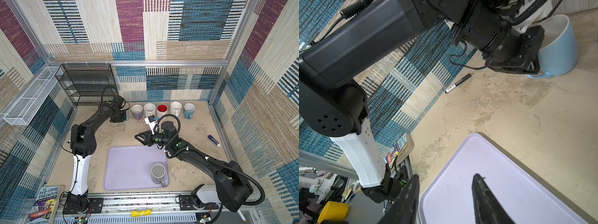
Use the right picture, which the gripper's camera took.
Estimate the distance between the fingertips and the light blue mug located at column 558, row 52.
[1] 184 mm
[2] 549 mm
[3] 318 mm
3
